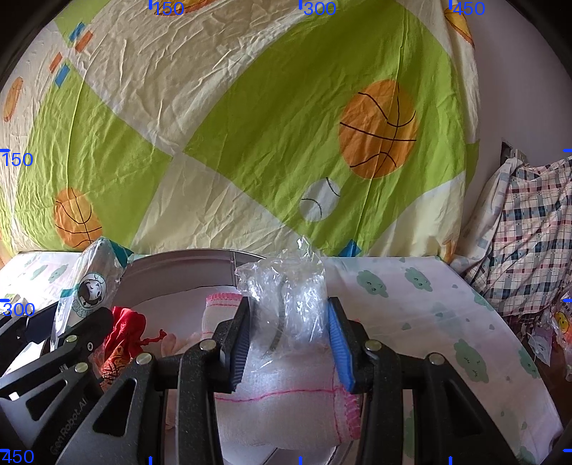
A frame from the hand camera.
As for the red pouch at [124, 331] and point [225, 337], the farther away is the red pouch at [124, 331].
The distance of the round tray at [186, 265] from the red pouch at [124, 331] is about 12 cm.
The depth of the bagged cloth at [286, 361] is 10 cm.
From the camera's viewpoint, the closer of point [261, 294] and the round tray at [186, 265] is point [261, 294].
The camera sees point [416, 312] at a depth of 25 cm.
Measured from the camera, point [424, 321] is 23 cm away.
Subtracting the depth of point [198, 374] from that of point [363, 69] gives 17 cm.
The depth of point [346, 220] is 35 cm.
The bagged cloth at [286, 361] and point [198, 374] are 6 cm apart.
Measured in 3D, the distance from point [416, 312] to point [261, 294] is 24 cm.
